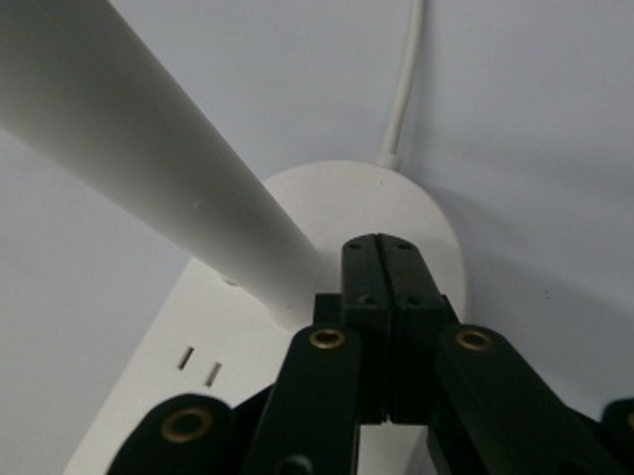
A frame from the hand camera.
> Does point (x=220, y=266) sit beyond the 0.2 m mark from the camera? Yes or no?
no
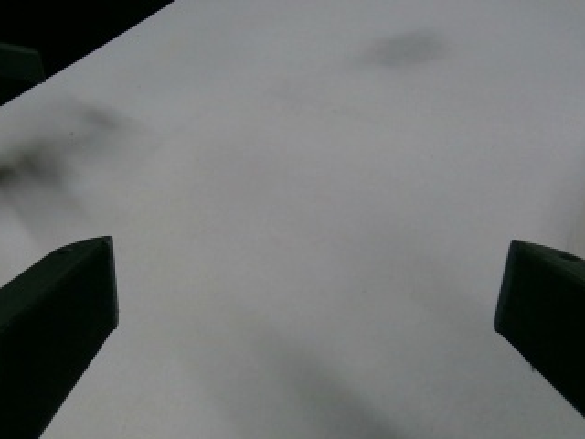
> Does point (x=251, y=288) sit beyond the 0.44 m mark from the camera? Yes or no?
no
